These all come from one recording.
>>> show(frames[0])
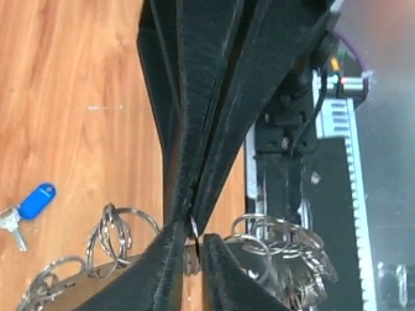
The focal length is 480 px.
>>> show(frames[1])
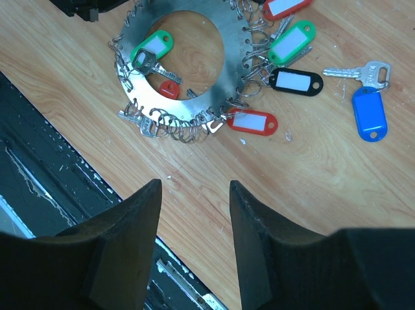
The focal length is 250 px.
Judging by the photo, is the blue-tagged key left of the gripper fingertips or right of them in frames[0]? left
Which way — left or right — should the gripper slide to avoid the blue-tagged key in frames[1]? left
